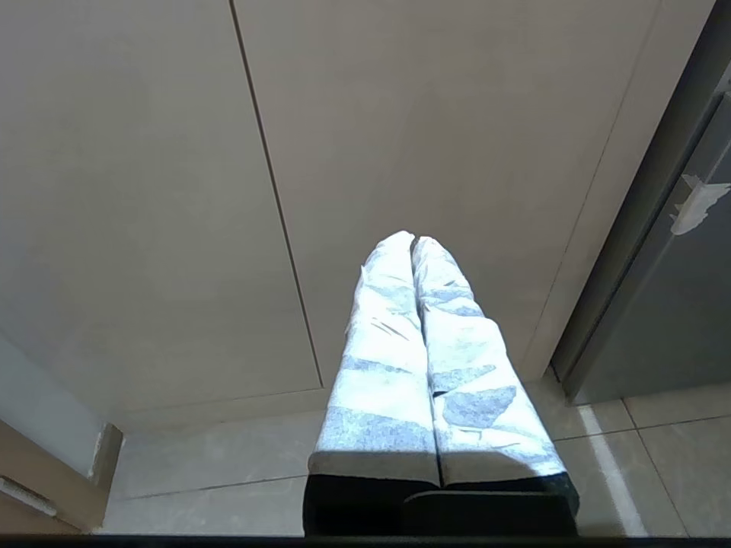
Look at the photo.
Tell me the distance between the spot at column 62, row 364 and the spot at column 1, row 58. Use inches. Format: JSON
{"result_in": 25.8}

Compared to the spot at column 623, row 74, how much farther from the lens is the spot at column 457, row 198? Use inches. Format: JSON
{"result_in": 5.2}

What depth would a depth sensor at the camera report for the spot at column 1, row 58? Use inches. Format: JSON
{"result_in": 20.7}

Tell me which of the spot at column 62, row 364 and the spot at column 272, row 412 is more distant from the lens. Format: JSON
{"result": "spot at column 272, row 412"}

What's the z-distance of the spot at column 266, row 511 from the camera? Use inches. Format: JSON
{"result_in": 43.4}

